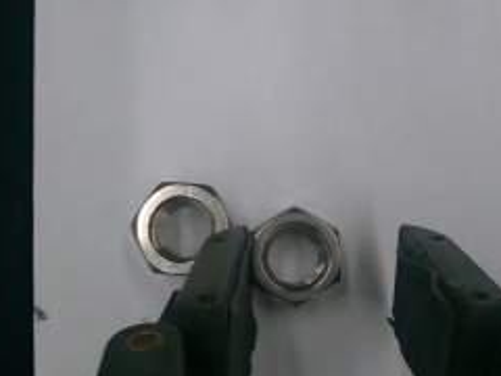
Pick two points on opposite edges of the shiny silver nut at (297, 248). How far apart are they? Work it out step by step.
True size ≈ 2.3 cm
Endpoints: (297, 207), (297, 303)
Size in the image = 303 − 207 = 96 px
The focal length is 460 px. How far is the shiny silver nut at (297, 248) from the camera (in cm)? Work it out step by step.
Depth = focal length × true size / size in the image = 460 × 2.3 / 96 = 11.0 cm
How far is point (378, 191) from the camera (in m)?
0.116
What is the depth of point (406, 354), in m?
0.089
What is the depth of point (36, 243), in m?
0.112
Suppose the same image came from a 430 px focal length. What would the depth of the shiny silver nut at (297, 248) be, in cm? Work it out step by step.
Depth = focal length × true size / size in the image = 430 × 2.3 / 96 = 10.3 cm
